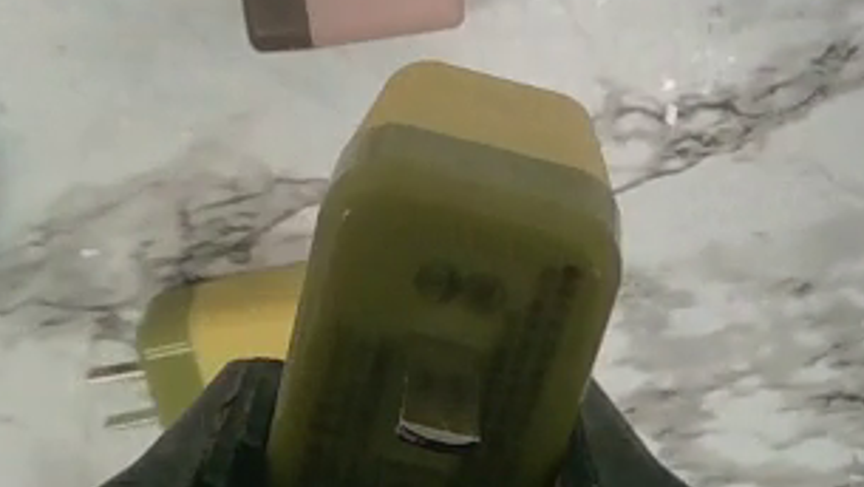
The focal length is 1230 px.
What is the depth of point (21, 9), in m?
0.272
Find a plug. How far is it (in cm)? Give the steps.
Position in the image: (465, 242)
Edges: (304, 293), (589, 367)
Apparent size = √((589 − 304)² + (367 − 293)²) = 294 px
Actual size ≈ 2.6 cm
Distance = focal length × actual size / apparent size = 1230 × 2.6 / 294 = 10.9 cm
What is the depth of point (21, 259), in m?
0.294
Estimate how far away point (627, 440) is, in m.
0.110
